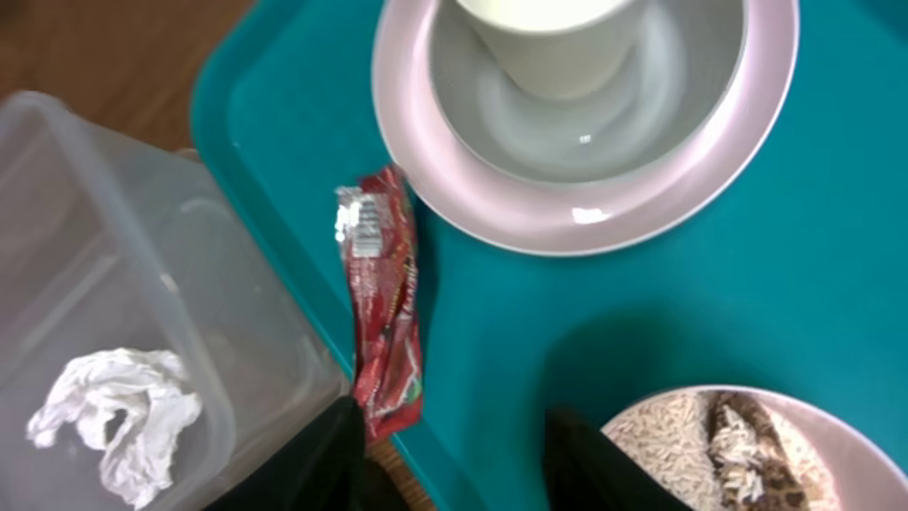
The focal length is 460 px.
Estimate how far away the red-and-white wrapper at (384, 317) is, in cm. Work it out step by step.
Real size ≈ 12.9 cm
Opposite edges: (369, 177), (397, 431)
Size in the image = √((397 - 369)² + (431 - 177)²) = 256 px
Distance = focal length × real size / size in the image = 460 × 12.9 / 256 = 23.2 cm
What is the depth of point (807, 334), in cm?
19.5
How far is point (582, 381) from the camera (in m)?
0.222
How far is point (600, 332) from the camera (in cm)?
22.0
